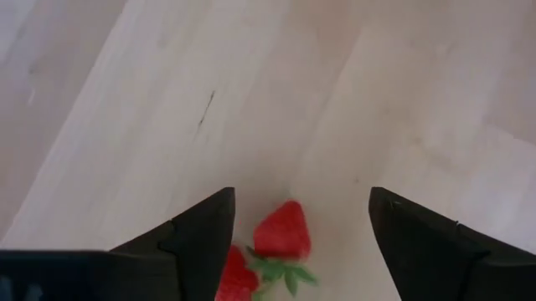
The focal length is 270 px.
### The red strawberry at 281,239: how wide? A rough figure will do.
Approximately 0.03 m.

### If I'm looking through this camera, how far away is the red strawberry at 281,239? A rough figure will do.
The camera is 0.14 m from the red strawberry at 281,239.

